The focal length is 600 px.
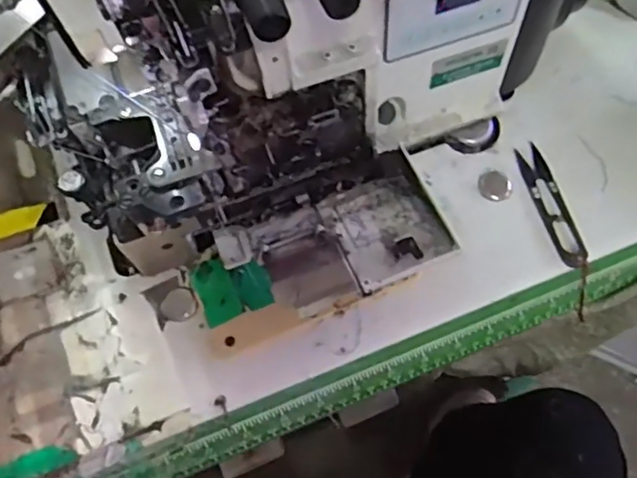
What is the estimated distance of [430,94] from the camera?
1.421ft

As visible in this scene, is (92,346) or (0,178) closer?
(92,346)

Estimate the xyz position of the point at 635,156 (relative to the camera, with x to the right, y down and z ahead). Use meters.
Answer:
(0.246, -0.064, 0.443)

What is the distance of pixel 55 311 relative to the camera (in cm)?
42.1

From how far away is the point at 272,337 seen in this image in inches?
15.93

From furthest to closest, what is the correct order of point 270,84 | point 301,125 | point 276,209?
point 276,209
point 301,125
point 270,84

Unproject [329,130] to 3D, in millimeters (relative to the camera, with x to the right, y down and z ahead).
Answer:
(8, -72, 402)

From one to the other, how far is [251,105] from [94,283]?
0.548ft

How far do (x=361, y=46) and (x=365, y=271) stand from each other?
0.133 m

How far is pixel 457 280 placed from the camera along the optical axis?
0.413 metres

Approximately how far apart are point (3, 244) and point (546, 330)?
56.6 cm

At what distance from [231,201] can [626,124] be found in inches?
12.32

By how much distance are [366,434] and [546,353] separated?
52.6 cm

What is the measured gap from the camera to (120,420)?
391 mm

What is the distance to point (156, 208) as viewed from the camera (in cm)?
33.4

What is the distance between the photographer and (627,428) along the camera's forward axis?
3.804ft

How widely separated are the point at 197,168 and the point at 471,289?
201 mm

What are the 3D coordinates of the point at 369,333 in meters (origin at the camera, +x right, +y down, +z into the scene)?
(0.035, 0.064, 0.402)

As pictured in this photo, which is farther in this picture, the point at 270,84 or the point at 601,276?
the point at 601,276

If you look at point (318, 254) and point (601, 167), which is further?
point (601, 167)

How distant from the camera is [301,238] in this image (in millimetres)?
403

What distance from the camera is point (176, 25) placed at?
0.946 ft

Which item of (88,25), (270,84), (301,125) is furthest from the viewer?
(301,125)
